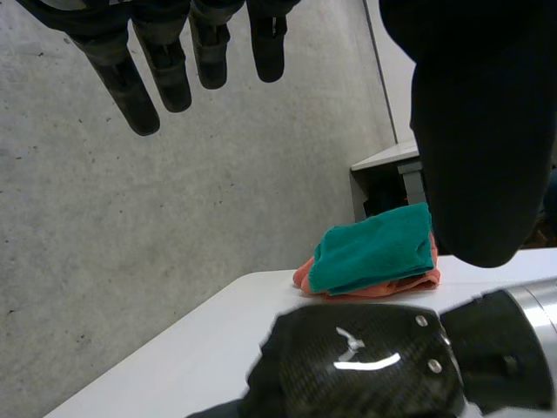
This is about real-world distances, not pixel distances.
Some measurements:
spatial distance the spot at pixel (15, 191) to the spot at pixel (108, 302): 9.5 in
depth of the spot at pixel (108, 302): 24.6 in
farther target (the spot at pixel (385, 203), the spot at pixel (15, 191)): The spot at pixel (385, 203)
